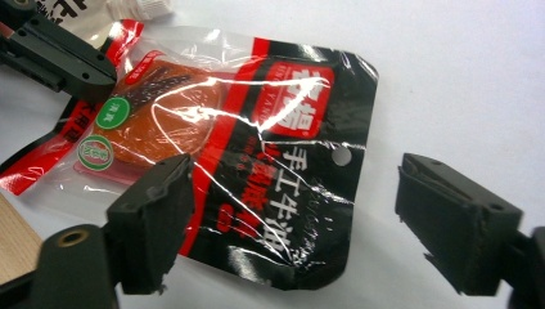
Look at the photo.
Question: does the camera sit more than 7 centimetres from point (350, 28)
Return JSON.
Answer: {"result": true}

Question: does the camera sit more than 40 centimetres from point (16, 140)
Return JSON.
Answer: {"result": false}

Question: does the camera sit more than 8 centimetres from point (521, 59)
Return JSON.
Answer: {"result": true}

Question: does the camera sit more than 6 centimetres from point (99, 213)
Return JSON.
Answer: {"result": true}

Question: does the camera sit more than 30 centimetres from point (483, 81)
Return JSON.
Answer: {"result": false}

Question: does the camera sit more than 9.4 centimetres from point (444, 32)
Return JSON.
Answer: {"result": true}

